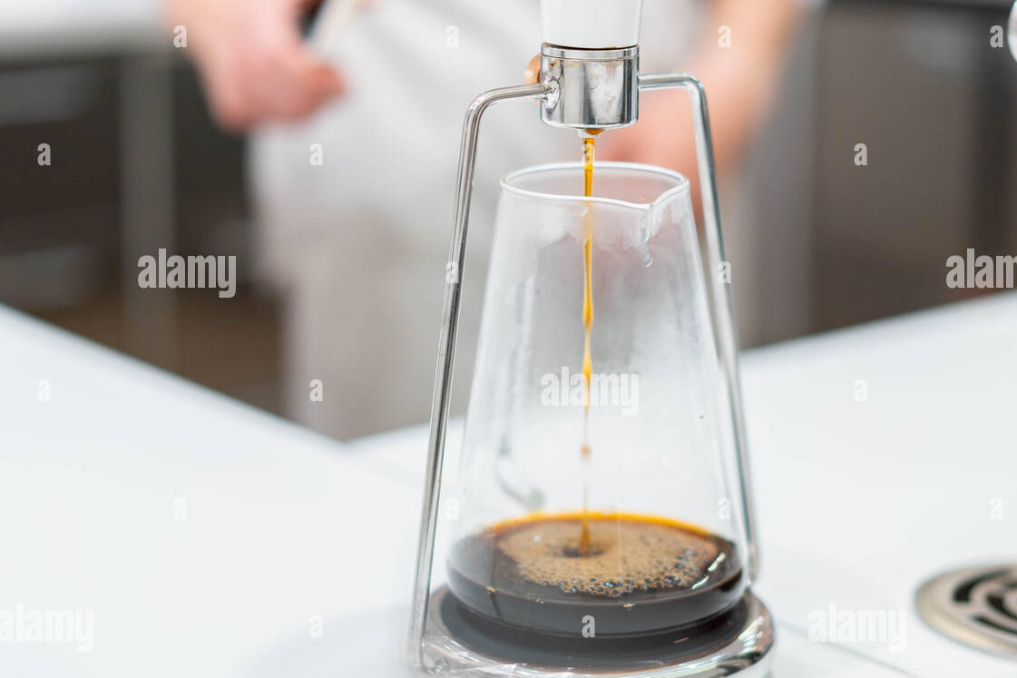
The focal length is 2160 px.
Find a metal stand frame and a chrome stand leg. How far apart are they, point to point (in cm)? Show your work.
Metal stand frame: at (451, 332), depth ≈ 76.4 cm
Chrome stand leg: at (447, 358), depth ≈ 76.7 cm
Gap across the image ≈ 0.9 cm
Depth gap = 76.7 - 76.4 = 0.3 cm
Straight-line distance = sqrt(gap across the image^2 + depth gap^2) = sqrt(0.9^2 + 0.3^2) = 0.9 cm
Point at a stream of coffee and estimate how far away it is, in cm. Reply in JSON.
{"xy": [586, 325], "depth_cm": 78.1}
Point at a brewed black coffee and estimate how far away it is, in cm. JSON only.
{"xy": [597, 574], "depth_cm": 77.3}
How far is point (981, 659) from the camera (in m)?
0.844
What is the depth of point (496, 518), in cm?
80.2
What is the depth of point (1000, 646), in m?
0.852
